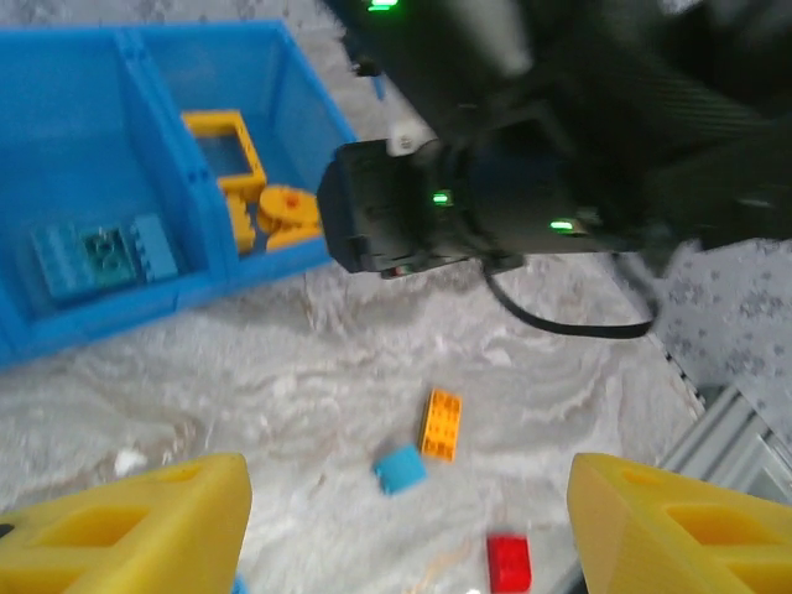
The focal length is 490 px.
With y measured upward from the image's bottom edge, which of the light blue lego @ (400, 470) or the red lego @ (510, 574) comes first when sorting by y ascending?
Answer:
the red lego
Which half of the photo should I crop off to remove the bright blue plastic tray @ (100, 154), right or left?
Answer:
left
